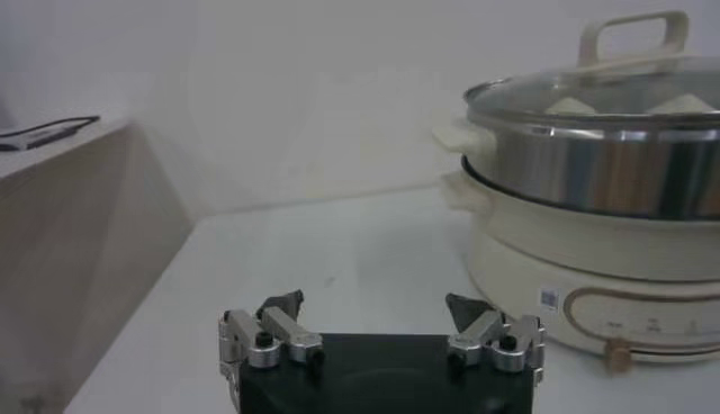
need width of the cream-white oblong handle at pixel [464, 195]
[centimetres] I'd put it at 3.2 cm.
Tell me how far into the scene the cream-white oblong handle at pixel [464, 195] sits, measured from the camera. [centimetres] About 37.8 cm.
